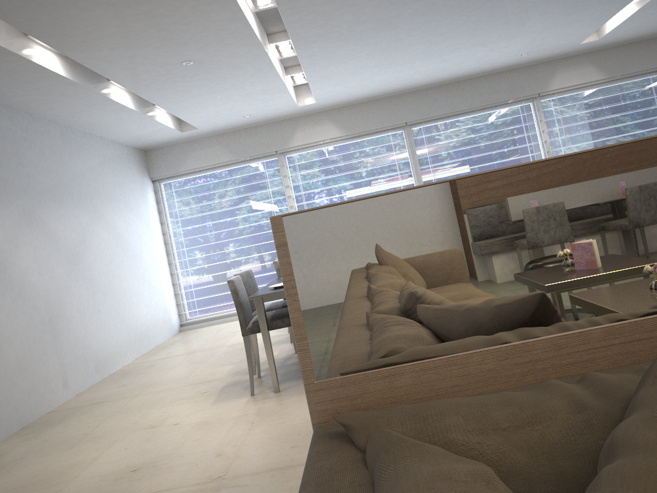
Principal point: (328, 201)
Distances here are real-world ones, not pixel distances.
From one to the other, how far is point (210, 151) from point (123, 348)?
9.45ft

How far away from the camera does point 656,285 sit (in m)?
1.04

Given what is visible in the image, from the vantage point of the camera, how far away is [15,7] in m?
3.12

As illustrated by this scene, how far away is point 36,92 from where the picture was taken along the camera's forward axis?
4.54 metres

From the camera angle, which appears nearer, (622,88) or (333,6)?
(333,6)

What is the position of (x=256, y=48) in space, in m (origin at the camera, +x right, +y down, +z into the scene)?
(-0.58, -1.24, 4.60)

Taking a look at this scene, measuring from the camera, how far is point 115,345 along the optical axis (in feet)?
18.9

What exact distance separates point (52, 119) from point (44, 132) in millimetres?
174

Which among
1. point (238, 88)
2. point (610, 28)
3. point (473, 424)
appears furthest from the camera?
point (610, 28)

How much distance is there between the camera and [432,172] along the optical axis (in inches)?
301

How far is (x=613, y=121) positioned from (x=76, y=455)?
7.21 meters

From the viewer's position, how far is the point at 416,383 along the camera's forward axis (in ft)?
3.47

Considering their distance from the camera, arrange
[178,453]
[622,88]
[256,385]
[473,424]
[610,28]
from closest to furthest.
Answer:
[473,424] → [178,453] → [256,385] → [610,28] → [622,88]

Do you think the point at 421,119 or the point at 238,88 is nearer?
the point at 238,88

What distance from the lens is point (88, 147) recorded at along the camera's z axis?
19.9 feet

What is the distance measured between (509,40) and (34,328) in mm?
5261

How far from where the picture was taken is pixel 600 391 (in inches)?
32.4

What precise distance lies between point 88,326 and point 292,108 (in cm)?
342

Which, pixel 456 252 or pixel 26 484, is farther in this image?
pixel 26 484

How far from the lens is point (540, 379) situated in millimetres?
1042

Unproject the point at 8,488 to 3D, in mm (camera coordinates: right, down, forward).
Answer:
(-1630, 1459, 2885)

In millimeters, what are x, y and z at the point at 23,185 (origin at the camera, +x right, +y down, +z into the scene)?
(-2553, -134, 4746)

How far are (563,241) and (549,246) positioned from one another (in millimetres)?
27
